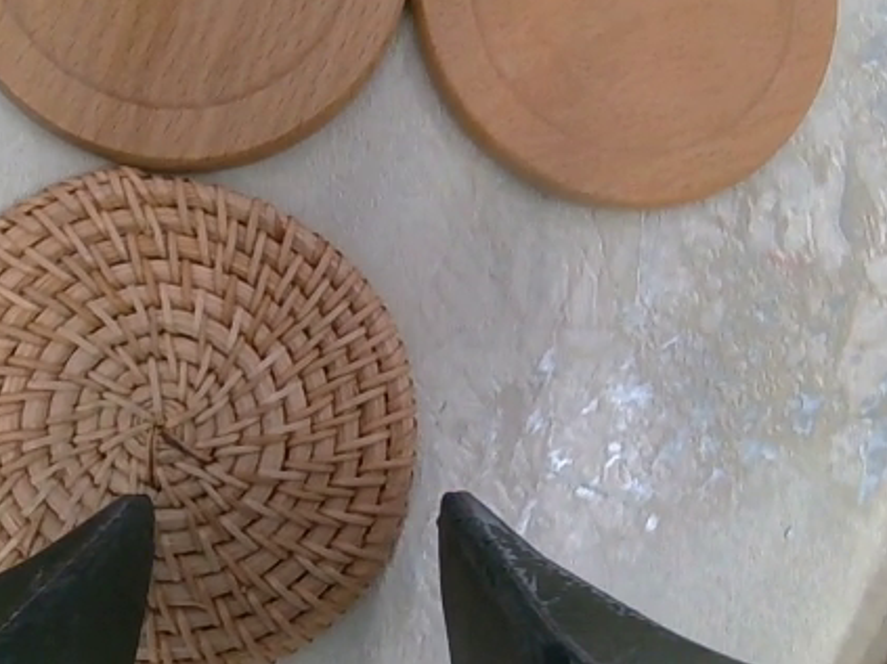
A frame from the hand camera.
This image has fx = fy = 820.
**In the approach direction, what's the distance between the fingertips and the smooth wooden coaster at (183, 15)? No need to be exact. Answer in a sentence.**
The forward offset of the smooth wooden coaster at (183, 15) from the gripper's fingertips along the tool axis is 74 mm.

**Measure the sideways offset of the smooth wooden coaster at (183, 15) from the jaws. No need to be exact. Answer in a sentence.**
The horizontal offset in the image from the tool tip to the smooth wooden coaster at (183, 15) is 21 mm to the left.

**distance from fingertips to the round woven orange-brown coaster at (141, 334)? No need to be exact. Answer in a sentence.**
The gap between the jaw tips and the round woven orange-brown coaster at (141, 334) is about 44 mm.

